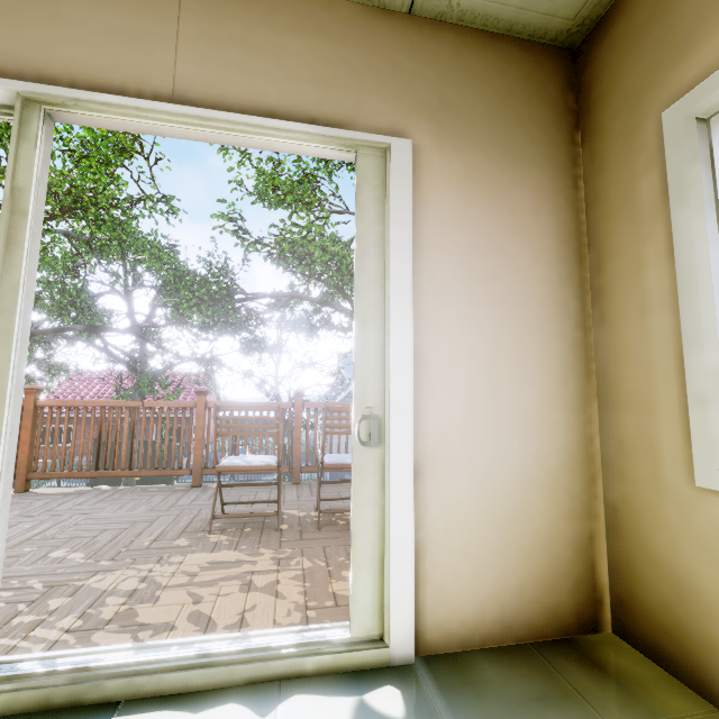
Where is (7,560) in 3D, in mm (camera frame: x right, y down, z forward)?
(-2126, 1210, 2170)

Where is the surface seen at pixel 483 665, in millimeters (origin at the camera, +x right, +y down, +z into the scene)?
(465, 1146, 1346)

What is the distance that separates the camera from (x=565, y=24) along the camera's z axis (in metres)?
1.74

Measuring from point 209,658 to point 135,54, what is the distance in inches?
90.6

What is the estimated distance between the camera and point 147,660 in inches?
48.0

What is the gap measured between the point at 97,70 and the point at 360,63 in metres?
1.07

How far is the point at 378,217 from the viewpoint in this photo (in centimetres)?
155

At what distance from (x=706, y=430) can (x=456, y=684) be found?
122 cm

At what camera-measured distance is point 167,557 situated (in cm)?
222

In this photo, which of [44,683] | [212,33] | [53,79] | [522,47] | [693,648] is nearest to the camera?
[44,683]

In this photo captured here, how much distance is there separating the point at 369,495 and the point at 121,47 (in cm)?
204

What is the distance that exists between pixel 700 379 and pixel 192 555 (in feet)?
8.89

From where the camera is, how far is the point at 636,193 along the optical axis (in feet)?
4.93

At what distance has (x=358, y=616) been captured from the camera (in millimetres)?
1360

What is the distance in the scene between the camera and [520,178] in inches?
67.6

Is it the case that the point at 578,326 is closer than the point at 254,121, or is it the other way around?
the point at 254,121

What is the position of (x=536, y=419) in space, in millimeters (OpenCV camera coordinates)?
(784, 266, 1594)

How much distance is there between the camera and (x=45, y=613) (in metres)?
1.64

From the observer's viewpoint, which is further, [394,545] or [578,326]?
[578,326]

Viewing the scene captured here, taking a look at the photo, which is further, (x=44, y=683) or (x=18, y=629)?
(x=18, y=629)

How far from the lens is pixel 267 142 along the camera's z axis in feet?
5.01

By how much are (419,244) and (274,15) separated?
1184 millimetres

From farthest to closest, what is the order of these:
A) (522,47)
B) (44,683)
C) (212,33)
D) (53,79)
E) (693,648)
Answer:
1. (522,47)
2. (212,33)
3. (53,79)
4. (693,648)
5. (44,683)
